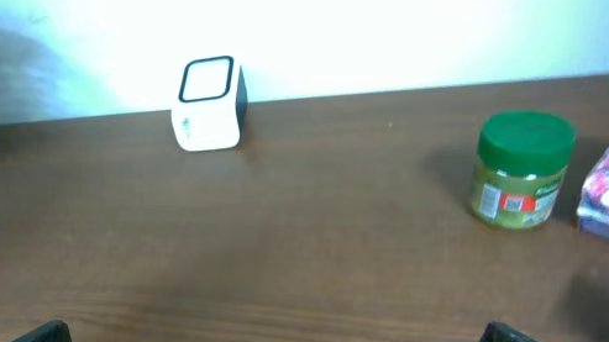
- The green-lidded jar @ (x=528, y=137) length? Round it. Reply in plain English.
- The span of the green-lidded jar @ (x=528, y=137) along its longest direction is 10 centimetres.
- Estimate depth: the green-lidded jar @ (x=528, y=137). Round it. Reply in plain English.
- The green-lidded jar @ (x=528, y=137) has a depth from the camera of 31 centimetres.
